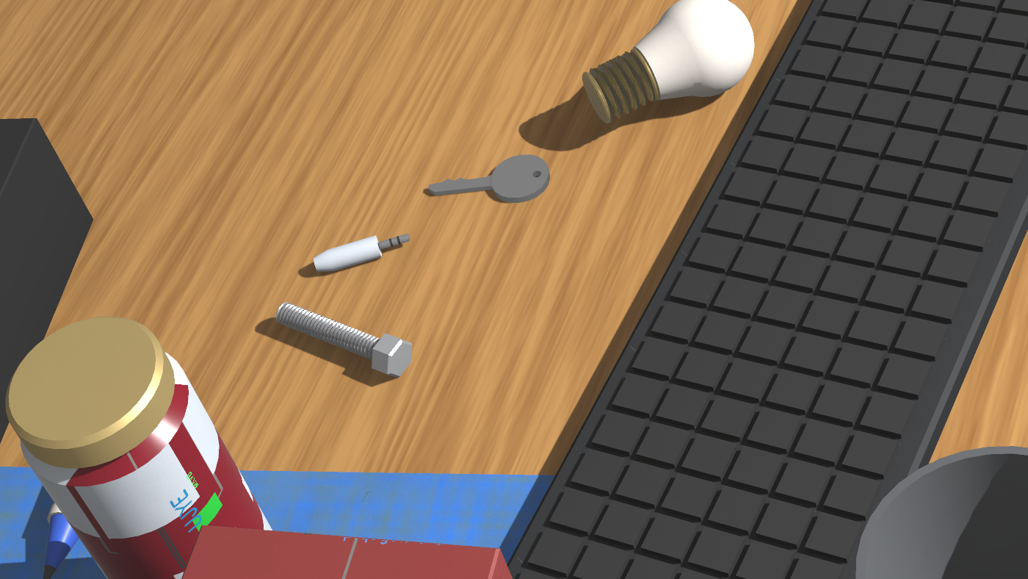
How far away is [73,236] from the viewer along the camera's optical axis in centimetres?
93.8

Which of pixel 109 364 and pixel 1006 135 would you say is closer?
pixel 109 364

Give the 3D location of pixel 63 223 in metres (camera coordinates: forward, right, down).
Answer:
(0.929, -0.205, -0.030)

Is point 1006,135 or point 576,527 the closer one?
point 576,527

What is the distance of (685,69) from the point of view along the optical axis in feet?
2.925

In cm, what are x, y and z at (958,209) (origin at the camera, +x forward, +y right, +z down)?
(82.5, 17.9, -3.2)

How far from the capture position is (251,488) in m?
0.832

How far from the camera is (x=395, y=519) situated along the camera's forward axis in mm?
806

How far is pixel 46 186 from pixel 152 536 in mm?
263

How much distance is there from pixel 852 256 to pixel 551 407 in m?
0.135

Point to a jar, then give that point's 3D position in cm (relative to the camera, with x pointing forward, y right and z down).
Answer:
(125,447), at (67.4, -12.8, 5.2)

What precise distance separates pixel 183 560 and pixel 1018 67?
16.12 inches

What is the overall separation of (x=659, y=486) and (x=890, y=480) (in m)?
0.085

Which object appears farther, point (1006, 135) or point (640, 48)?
point (640, 48)

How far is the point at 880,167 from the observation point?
84.5 centimetres

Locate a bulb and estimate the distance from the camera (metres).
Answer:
[676, 59], 0.891 metres

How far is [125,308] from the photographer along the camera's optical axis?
3.005 feet

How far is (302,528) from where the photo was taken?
2.667 ft

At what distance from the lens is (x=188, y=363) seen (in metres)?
0.886
